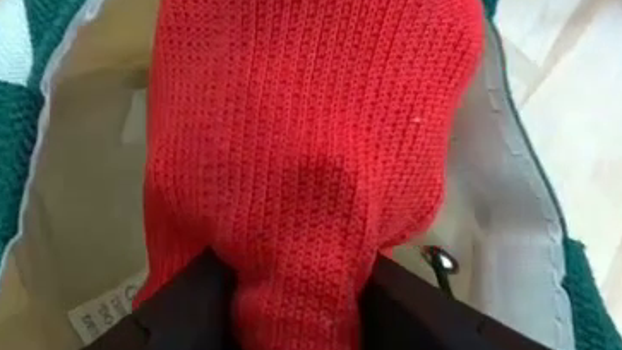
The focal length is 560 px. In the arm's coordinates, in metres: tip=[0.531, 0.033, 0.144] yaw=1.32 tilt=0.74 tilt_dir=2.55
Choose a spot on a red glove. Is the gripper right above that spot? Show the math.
Red glove: at (305, 102)
Spot straight below the gripper: (284, 267)
Error right in the picture ≈ -0.005 m, ignoring height (the point only appears right of the landing spot because of the viewpoint)
Error up in the picture ≈ 0.024 m
Picture right, in the arm's axes = (cos(yaw), sin(yaw)) = (cos(1.32), sin(1.32)) = (0.248, 0.969)
Picture up, in the arm's axes = (-sin(yaw), cos(yaw)) = (-0.969, 0.248)
Move = error right · picture right + error up · picture up = -0.005 · (0.248, 0.969) + 0.024 · (-0.969, 0.248) = (-0.024, 0.001) m
Target = tip + move = (0.531, 0.033) + (-0.024, 0.001) = (0.507, 0.034) m
Distance to move = √((-0.024)² + 0.001²) = 0.024 m
Lined up (within 0.02 m)? 0.024 ≥ 0.02, so no
